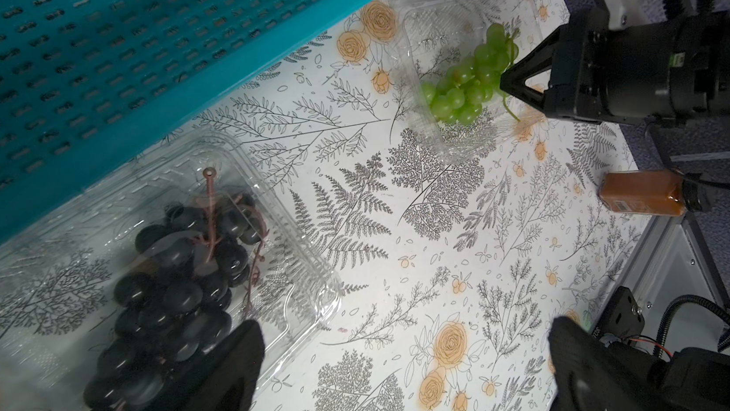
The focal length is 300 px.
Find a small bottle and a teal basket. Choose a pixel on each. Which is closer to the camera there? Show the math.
Small bottle: at (659, 192), depth ≈ 35.5 cm
Teal basket: at (139, 2), depth ≈ 20.2 cm
Compare the depths: 20.2 < 35.5
Answer: teal basket
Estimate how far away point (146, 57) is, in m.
0.20
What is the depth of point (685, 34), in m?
0.17
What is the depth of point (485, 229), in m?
0.32
